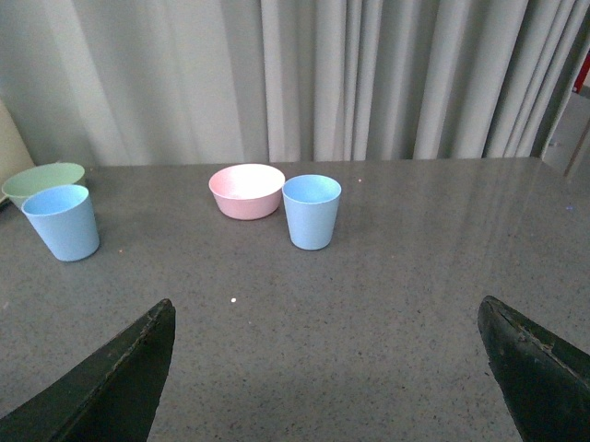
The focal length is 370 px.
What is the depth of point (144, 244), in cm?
51.3
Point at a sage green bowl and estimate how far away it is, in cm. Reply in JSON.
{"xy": [21, 186], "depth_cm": 61.8}
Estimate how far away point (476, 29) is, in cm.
61.3
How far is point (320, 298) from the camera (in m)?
0.420
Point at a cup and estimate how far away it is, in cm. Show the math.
Pixel: (314, 225)
Opposite edges: (312, 175), (312, 250)
Size in the image = 250 - 175 = 75 px
Actual size ≈ 10.3 cm
Distance from the camera = focal length × actual size / size in the image = 370 × 10.3 / 75 = 50.8 cm
